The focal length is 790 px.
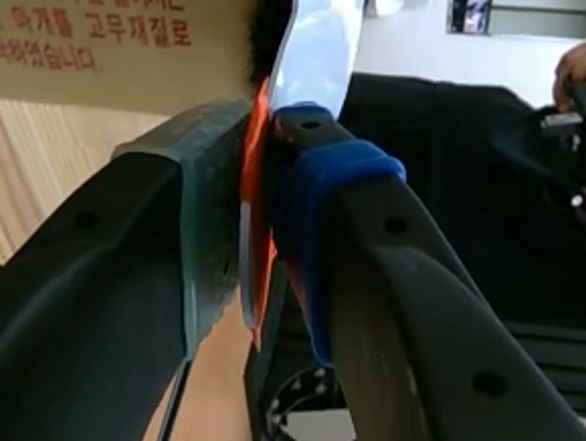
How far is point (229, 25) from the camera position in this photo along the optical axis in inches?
5.72

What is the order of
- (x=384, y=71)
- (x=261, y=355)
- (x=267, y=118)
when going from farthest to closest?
(x=384, y=71)
(x=261, y=355)
(x=267, y=118)

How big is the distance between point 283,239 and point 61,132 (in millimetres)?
203

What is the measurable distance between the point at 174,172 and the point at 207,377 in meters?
0.476

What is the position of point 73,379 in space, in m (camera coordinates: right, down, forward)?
(-0.021, 0.015, 0.078)

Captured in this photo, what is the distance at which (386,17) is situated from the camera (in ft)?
8.100

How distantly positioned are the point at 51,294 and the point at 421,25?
2541 mm

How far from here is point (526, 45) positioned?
2.459 metres

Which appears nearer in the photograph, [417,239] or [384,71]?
[417,239]

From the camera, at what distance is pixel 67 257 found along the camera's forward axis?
0.082m

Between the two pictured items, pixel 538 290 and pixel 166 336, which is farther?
pixel 538 290

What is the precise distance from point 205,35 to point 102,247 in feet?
0.245

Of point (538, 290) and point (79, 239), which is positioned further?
point (538, 290)

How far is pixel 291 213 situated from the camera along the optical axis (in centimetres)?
11.0

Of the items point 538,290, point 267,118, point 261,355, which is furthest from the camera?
point 538,290

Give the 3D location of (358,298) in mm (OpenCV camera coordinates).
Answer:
(7, 9, 91)

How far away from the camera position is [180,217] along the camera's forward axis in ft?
0.330

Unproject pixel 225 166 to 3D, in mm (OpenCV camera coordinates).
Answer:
(-10, -8, 113)

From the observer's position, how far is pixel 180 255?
0.102 m

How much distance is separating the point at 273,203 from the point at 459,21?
261.0 cm

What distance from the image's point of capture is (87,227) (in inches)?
3.47

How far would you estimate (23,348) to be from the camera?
72 millimetres

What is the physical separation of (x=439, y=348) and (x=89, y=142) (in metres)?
0.273
